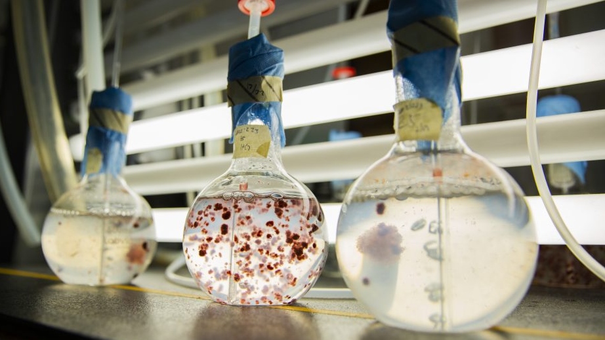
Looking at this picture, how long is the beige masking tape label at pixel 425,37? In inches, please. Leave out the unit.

1.5

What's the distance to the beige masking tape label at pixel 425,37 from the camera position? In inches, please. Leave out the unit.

14.6

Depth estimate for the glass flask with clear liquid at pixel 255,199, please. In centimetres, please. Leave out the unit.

43.6

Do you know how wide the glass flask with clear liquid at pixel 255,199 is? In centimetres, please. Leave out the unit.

8.4

